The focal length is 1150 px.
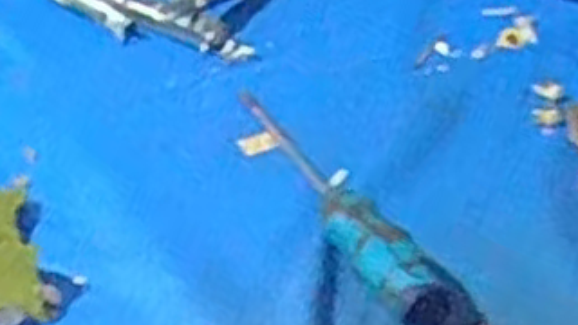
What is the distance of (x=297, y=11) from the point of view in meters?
0.771

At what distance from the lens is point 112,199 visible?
2.071 ft

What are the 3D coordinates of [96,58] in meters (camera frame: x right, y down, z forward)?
(-0.125, -0.068, 0.764)

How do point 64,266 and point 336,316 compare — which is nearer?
point 336,316

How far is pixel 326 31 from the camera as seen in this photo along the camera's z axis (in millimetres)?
736

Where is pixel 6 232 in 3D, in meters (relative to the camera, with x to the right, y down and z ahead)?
(-0.144, 0.036, 0.596)

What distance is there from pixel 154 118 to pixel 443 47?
0.183 meters

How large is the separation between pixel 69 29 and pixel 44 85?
6.7 centimetres

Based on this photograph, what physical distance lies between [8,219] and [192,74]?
17.2cm

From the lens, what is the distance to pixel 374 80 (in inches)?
27.04

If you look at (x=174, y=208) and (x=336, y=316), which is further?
(x=174, y=208)

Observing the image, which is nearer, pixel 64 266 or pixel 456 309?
pixel 456 309

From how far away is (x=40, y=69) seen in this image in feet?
2.494

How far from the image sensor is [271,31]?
0.748 metres

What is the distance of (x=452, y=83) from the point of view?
68.3 centimetres

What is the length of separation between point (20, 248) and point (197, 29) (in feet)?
0.764

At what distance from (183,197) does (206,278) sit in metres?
0.074

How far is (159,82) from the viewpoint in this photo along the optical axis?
72.7 cm

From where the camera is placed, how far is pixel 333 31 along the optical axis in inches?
28.95

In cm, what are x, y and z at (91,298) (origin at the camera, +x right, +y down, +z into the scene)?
(-9.6, 6.7, 56.6)

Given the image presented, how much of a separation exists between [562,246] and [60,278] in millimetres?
247
